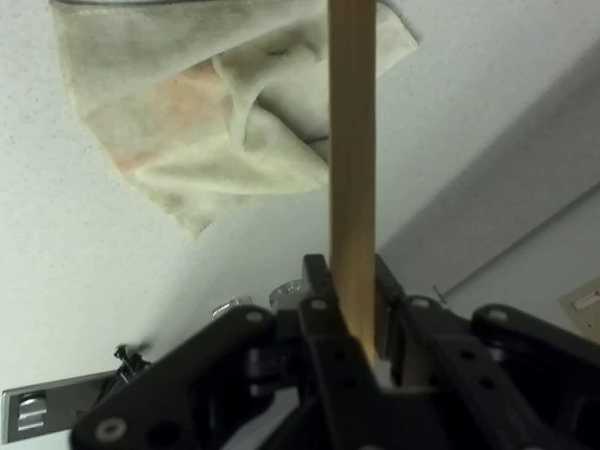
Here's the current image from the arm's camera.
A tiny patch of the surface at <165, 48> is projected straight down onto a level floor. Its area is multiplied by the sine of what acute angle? 53 degrees
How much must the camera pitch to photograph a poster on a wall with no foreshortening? 27 degrees
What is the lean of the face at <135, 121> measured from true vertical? 89 degrees
